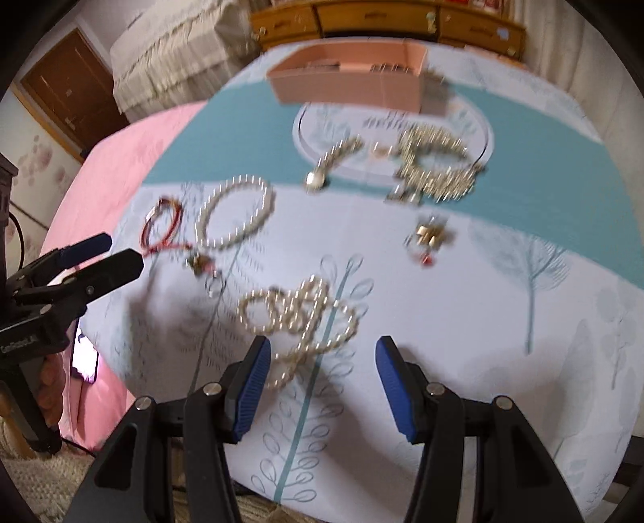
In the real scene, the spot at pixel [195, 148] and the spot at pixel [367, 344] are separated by 30.6 cm, point to point.
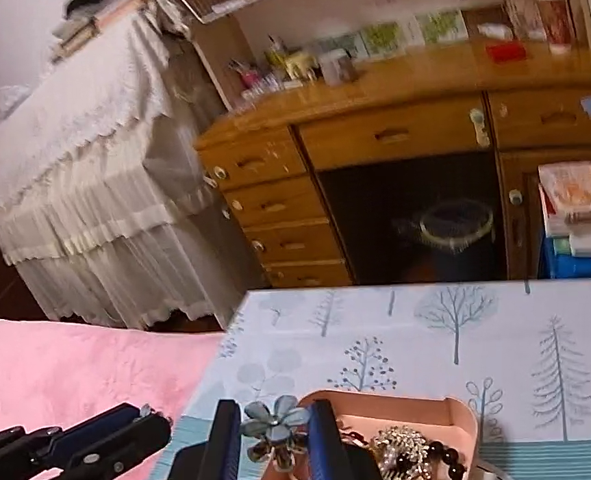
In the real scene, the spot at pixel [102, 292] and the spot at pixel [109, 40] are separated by 107.7 cm, point to point.
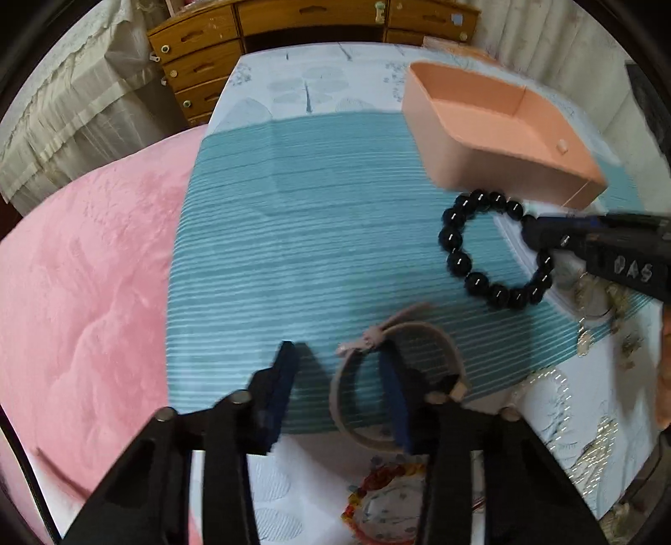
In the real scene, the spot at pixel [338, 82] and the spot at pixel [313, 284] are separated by 21.8 cm, point to point.
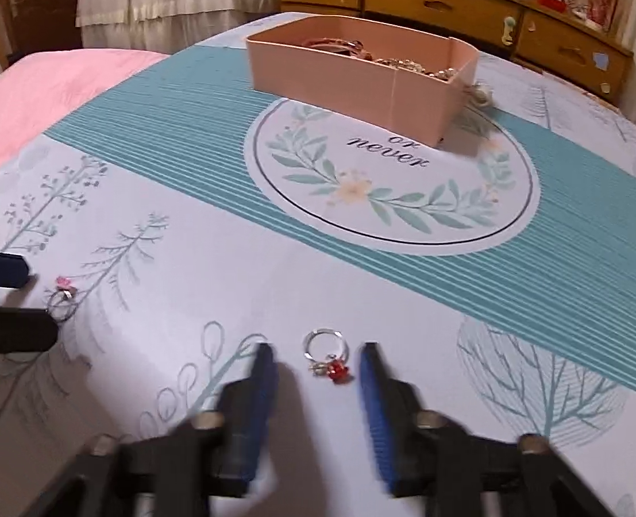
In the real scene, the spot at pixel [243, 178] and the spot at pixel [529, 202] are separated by 17.6 cm, point to point.
